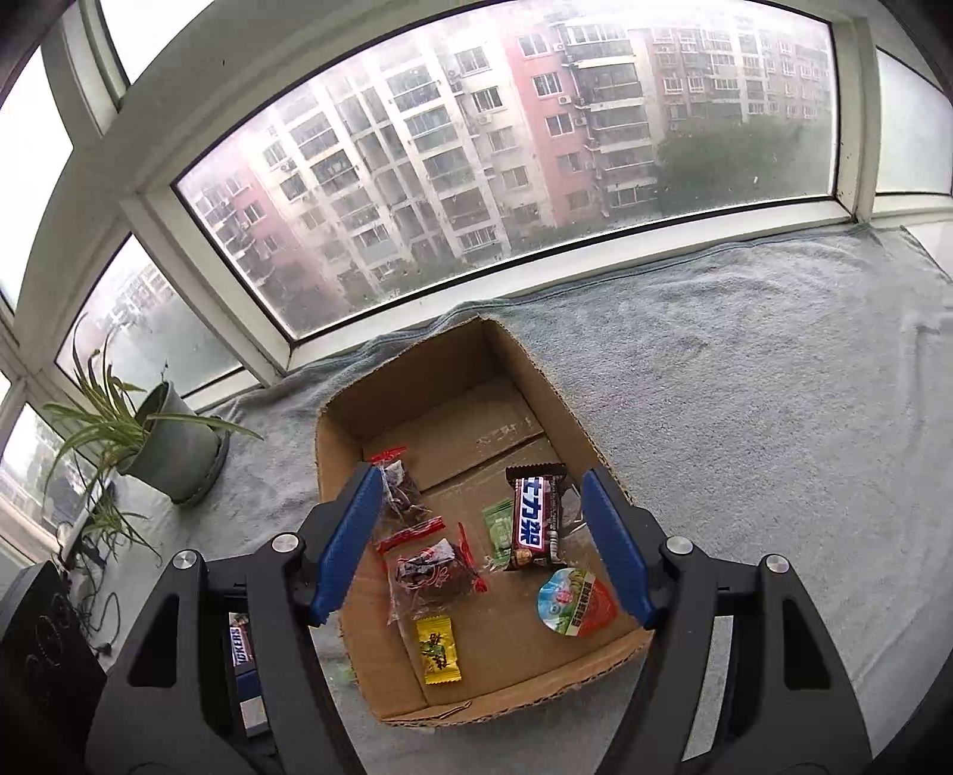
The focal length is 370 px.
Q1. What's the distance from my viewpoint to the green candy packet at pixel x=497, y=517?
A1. 24.1 cm

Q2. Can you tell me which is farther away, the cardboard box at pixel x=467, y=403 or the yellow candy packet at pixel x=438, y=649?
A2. the cardboard box

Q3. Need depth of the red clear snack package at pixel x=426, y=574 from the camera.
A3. 19.7 cm

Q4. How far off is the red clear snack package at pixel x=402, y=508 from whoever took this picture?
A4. 24.6 cm

